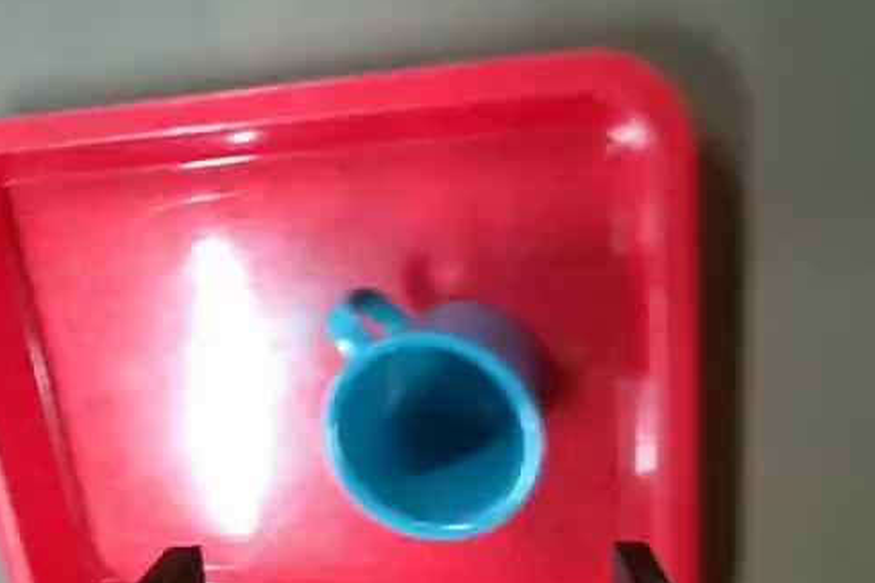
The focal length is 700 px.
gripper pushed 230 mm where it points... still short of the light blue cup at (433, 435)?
No.
